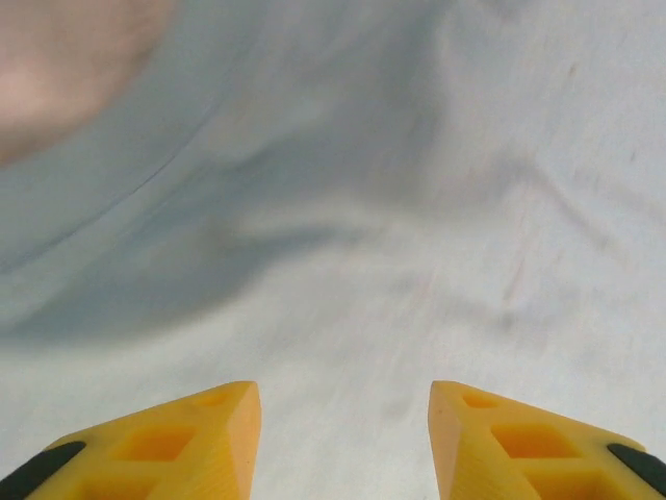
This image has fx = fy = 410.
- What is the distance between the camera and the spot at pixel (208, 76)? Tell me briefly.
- 103mm, roughly.
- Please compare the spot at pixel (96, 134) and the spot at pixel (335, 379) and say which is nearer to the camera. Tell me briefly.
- Should be the spot at pixel (96, 134).
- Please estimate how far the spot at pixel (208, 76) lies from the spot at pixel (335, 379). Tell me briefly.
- That's roughly 106mm.
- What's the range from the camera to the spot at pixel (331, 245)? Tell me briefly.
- Approximately 129mm.
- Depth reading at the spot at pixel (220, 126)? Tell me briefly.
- I'd say 107mm.
